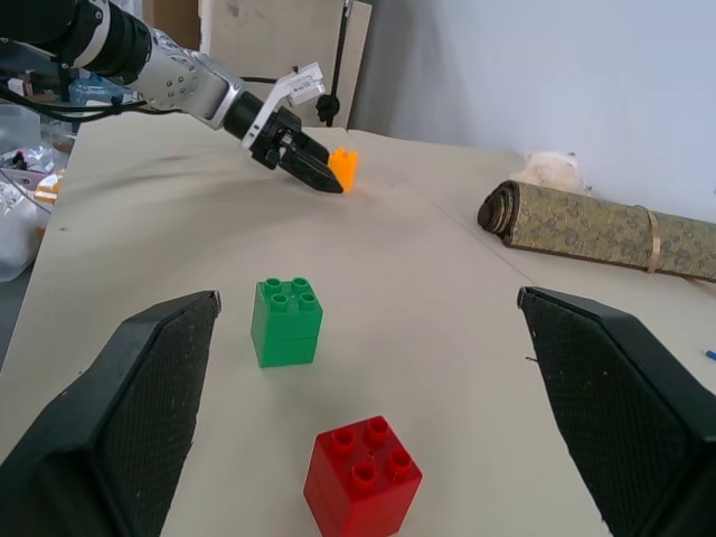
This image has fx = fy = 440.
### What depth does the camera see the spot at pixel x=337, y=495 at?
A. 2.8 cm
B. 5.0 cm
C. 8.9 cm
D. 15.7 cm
D. 15.7 cm

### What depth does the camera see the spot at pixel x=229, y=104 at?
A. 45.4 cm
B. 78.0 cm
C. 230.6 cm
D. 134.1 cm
A. 45.4 cm

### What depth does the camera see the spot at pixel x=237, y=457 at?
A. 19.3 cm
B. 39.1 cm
A. 19.3 cm

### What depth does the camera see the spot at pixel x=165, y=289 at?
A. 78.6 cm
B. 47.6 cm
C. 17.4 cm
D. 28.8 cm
D. 28.8 cm

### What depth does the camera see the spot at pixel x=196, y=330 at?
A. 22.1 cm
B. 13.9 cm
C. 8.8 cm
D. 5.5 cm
C. 8.8 cm

